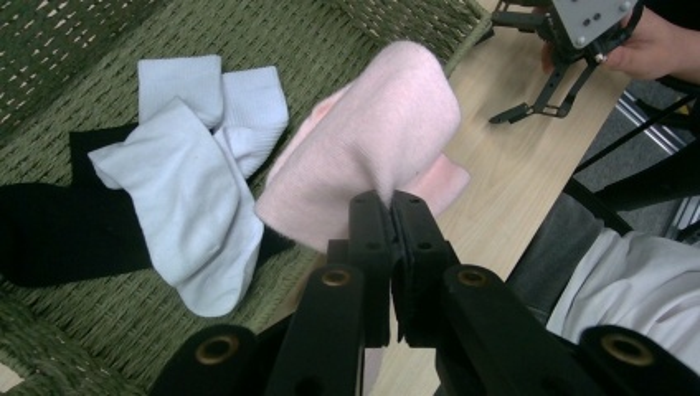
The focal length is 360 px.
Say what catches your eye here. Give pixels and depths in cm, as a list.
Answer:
- black sock (50, 236): 27.0 cm
- pink sock (364, 152): 11.6 cm

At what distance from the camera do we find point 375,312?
0.082m

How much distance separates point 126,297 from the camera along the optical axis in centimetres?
28.6

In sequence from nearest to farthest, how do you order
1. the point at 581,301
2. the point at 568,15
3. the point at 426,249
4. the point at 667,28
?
1. the point at 426,249
2. the point at 568,15
3. the point at 667,28
4. the point at 581,301

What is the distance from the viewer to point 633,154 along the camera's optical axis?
126.1 cm

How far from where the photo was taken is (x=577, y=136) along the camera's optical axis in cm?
40.8

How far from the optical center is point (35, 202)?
0.869 ft

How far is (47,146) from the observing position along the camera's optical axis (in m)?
0.289

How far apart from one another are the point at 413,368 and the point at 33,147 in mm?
376

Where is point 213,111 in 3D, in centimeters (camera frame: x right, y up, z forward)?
(-11.5, 7.3, 30.1)

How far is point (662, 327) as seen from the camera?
1.219ft

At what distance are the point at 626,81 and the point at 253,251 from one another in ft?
1.568

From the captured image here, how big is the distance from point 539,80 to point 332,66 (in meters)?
0.240

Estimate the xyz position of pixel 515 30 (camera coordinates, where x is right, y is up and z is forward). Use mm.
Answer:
(190, 193, 409)

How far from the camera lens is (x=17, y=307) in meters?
0.260

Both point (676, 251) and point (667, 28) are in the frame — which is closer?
point (667, 28)

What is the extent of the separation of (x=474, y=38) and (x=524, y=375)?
0.258 metres

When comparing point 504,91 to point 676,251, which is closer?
point 504,91
